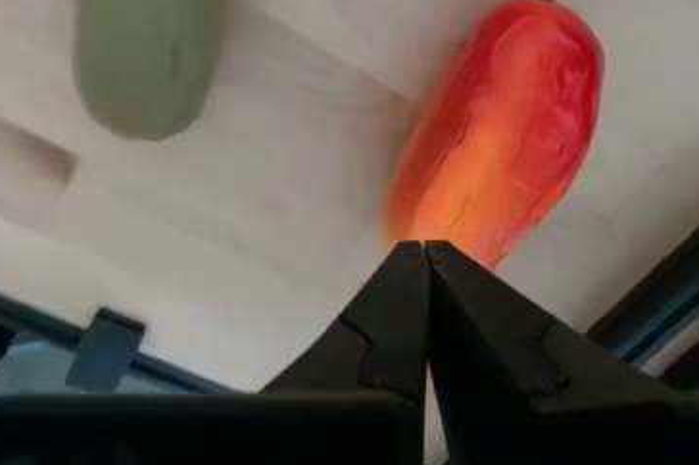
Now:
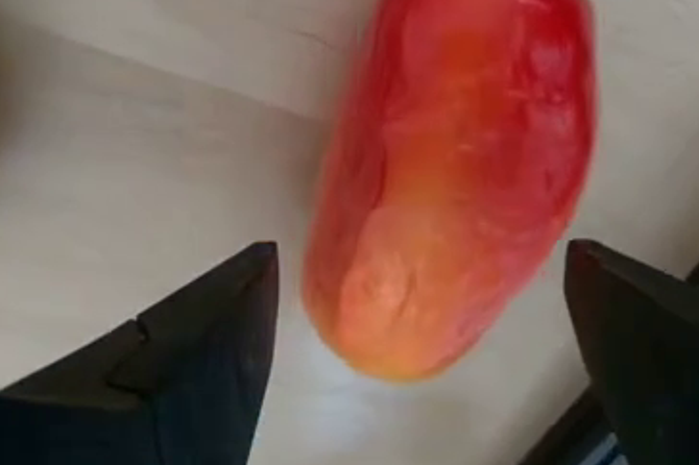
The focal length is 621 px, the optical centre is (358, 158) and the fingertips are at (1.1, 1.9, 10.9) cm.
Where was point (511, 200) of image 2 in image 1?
[534, 166]
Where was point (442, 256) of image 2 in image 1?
[487, 193]
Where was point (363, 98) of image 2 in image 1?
[458, 84]
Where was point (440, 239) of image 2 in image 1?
[489, 179]
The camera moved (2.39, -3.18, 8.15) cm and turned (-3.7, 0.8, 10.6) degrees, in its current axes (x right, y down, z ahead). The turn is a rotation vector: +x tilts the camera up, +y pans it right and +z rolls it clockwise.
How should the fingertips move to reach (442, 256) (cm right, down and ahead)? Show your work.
Same point in image 1: (487, 193)
Lens distortion: small
Corrected for the turn = (487, 193) rotated by (3.7, -0.8, -10.6) degrees = (479, 130)
Shift in y = 130 - 256 = -126 px
Pixels from centre = 130 - 158 = -28 px
Depth = (focal length * move down - pixels from centre * move ahead) / shift = (621 * (-3.18) - (-28) * 8.15) / (-126) = (-1974.78 - (-228.2)) / (-126) = -1746.58 / (-126) = 13.9 cm
Right of the camera = (x - centre x) * depth / focal length = (442 - 358) * 13.9 / 621 = 1.9 cm
Down from the camera = (y - centre y) * depth / focal length = (256 - 158) * 13.9 / 621 = 2.2 cm
From the fingertips = (right, down, depth) - fingertips = (1.9, 2.2, 13.9) - (1.1, 1.9, 10.9) = (0.8, 0.3, 3.0) cm
Between the fingers? no
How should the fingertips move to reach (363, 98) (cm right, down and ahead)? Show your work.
Same point in image 1: (458, 84)
Lens distortion: small
Corrected for the turn = (458, 84) rotated by (3.7, -0.8, -10.6) degrees = (431, 27)
Shift in y = 27 - 98 = -71 px
Pixels from centre = 27 - 158 = -131 px
Depth = (focal length * move down - pixels from centre * move ahead) / shift = (621 * (-3.18) - (-131) * 8.15) / (-71) = (-1974.78 - (-1067.65)) / (-71) = -907.13 / (-71) = 12.8 cm
Right of the camera = (x - centre x) * depth / focal length = (363 - 358) * 12.8 / 621 = 0.1 cm
Down from the camera = (y - centre y) * depth / focal length = (98 - 158) * 12.8 / 621 = -1.2 cm
From the fingertips = (right, down, depth) - fingertips = (0.1, -1.2, 12.8) - (1.1, 1.9, 10.9) = (-1.0, -3.1, 1.9) cm
Between the fingers? no
